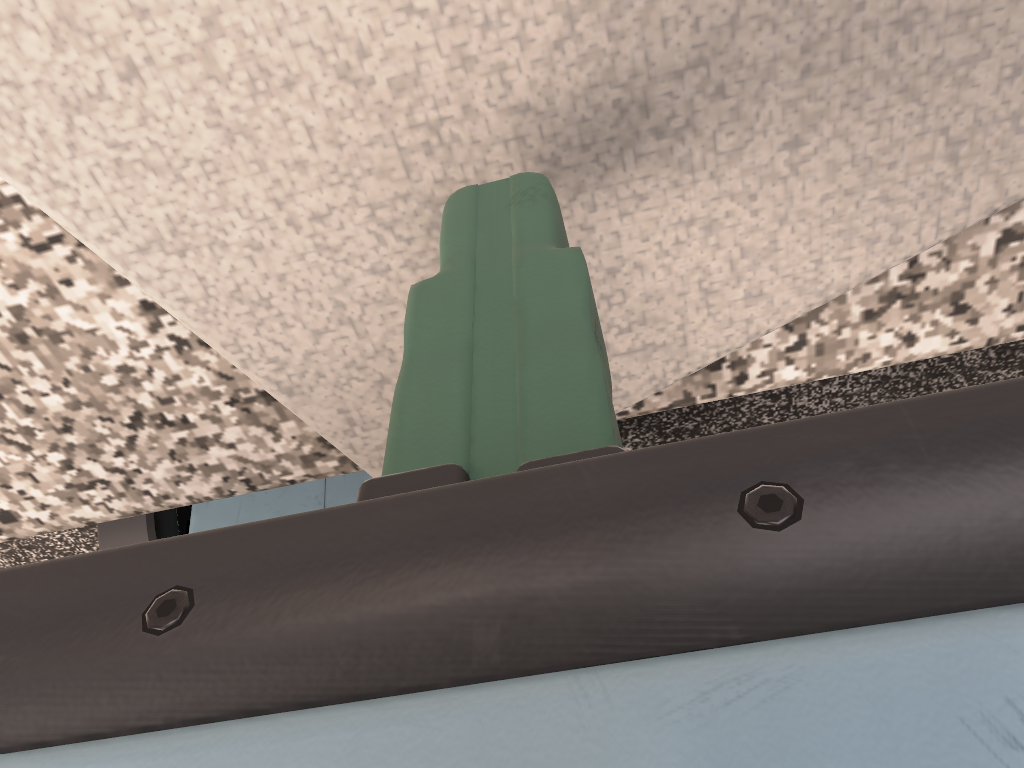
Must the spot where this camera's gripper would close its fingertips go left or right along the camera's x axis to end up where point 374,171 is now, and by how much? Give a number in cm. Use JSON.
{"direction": "left", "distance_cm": 2.7}

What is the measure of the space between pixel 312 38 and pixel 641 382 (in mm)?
108

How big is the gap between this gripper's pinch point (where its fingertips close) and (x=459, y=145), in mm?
21

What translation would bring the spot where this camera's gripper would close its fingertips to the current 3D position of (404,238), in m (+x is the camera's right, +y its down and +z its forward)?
(-0.023, -0.001, 0.020)

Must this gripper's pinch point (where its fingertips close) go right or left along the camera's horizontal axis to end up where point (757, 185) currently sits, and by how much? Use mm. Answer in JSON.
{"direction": "right", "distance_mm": 52}

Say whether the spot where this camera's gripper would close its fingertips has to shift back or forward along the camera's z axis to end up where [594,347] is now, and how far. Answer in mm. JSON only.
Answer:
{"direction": "back", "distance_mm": 50}

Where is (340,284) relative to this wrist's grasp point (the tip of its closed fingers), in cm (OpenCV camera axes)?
(-3.8, 0.8, 2.8)

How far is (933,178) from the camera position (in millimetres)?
164

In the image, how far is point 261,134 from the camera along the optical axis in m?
0.155

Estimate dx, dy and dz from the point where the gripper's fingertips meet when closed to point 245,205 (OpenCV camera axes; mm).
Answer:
(-55, -7, 15)

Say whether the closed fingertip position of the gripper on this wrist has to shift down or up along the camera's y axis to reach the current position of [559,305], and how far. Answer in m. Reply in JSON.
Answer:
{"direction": "down", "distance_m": 0.019}

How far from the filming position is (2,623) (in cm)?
7.1

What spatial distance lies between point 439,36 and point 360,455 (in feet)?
0.363

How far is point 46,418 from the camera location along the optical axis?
21.7cm

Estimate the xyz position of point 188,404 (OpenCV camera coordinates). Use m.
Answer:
(-0.088, 0.006, 0.215)

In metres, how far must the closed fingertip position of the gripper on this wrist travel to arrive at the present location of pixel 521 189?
0.014

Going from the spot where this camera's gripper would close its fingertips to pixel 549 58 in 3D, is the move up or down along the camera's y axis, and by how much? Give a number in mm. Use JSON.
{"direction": "up", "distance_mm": 31}

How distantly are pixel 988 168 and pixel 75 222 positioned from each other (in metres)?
0.191

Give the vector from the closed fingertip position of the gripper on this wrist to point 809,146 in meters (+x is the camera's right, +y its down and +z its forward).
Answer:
(0.061, -0.018, 0.009)

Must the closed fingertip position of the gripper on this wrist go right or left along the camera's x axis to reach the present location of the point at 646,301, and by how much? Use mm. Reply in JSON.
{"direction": "right", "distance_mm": 32}
